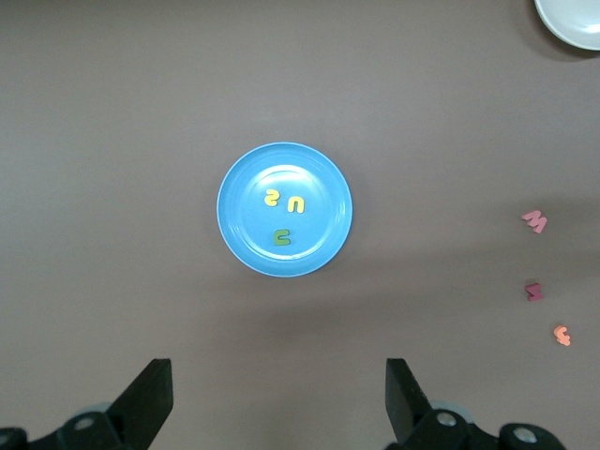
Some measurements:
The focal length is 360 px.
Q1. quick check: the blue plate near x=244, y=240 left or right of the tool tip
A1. left

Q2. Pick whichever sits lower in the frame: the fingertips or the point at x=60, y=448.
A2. the point at x=60, y=448

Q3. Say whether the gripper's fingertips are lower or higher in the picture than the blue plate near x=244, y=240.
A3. lower

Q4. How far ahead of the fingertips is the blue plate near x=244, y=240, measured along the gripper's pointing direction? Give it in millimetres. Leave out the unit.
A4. 387

